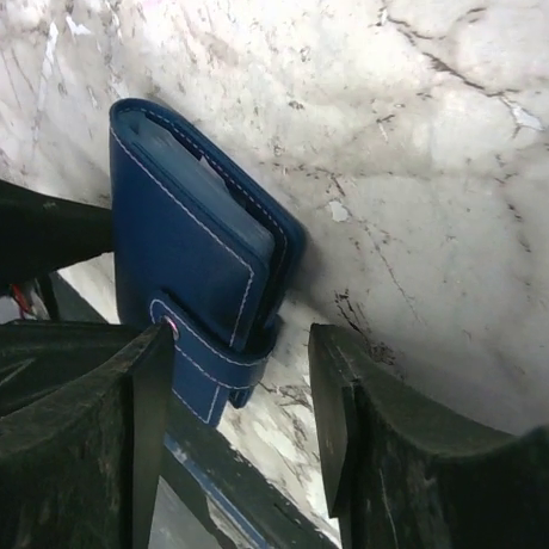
- Tell me the along-axis distance from the gripper's tips to the card holder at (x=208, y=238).
a. 2.9 centimeters
b. 1.6 centimeters
- b. 1.6 centimeters
- Relative to my fingertips, how far to the side is the card holder, in centimetres?
- Left: 0.9 centimeters.
